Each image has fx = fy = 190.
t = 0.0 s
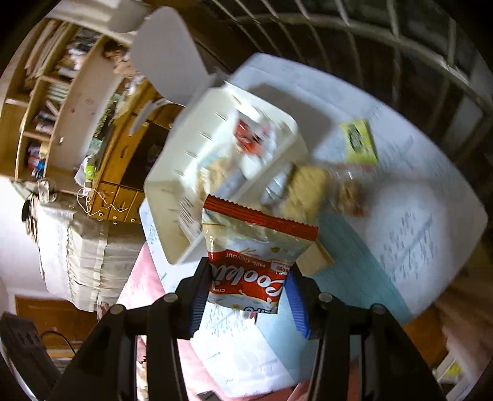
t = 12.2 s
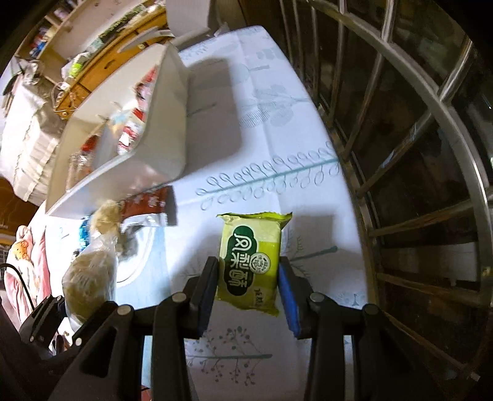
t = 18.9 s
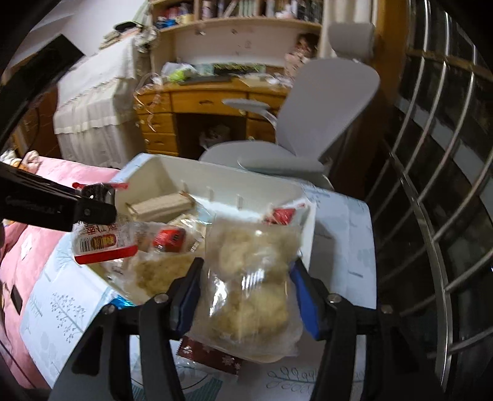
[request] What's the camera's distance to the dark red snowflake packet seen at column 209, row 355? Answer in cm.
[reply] 18.4 cm
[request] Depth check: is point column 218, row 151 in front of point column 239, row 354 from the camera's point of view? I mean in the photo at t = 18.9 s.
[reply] nope
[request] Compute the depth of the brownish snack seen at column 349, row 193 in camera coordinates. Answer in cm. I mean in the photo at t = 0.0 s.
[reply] 22.0 cm
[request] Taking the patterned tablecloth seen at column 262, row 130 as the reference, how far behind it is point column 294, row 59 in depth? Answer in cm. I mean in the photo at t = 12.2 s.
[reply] 34.1 cm
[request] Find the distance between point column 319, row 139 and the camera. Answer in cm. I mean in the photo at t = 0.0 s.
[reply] 28.5 cm
